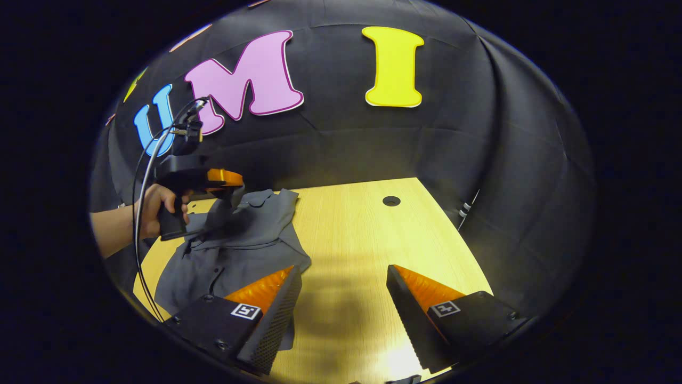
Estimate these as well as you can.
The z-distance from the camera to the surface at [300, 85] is 34 cm.
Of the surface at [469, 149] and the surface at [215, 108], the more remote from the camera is the surface at [469, 149].
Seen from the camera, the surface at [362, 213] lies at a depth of 48 cm.
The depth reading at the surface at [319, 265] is 34 cm.
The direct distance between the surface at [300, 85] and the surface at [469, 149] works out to 60 cm.
